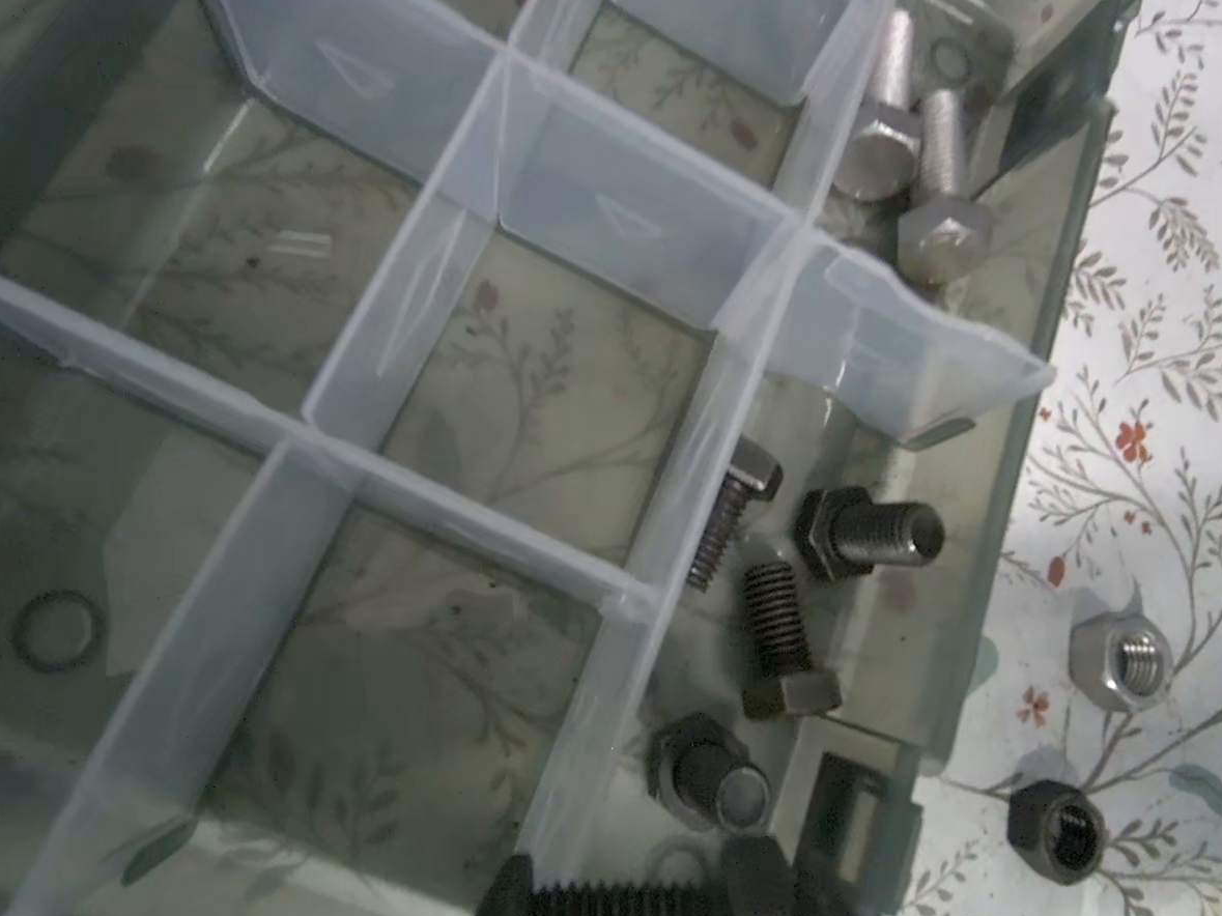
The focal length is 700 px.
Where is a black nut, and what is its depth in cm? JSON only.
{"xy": [1058, 836], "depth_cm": 19.1}
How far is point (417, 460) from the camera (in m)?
0.166
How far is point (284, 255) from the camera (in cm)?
16.5
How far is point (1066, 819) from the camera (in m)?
0.190
